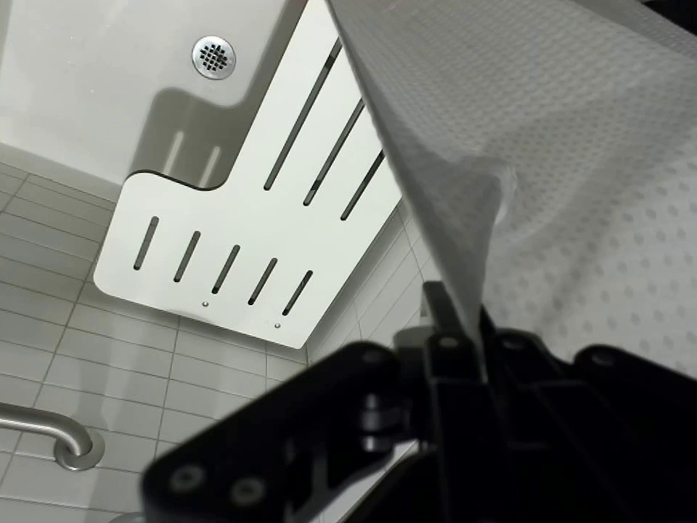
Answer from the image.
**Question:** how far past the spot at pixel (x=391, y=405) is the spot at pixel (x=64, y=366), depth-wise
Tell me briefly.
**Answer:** Looks like 98.6 centimetres.

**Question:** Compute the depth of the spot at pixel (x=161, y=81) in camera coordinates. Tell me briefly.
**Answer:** That's 144.9 centimetres.

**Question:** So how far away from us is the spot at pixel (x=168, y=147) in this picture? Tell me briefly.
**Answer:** It's 156.6 centimetres away.

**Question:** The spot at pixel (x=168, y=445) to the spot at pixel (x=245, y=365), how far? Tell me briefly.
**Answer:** Somewhere around 29.3 centimetres.

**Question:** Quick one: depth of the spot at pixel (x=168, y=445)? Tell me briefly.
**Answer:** Its depth is about 108.8 centimetres.

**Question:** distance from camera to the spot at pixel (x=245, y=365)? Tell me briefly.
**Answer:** Roughly 133.4 centimetres from the viewpoint.

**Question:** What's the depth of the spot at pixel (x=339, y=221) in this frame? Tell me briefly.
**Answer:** About 118.6 centimetres from the camera.

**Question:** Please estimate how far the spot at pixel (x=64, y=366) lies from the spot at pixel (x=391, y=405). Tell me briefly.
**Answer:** I get 116.6 centimetres.

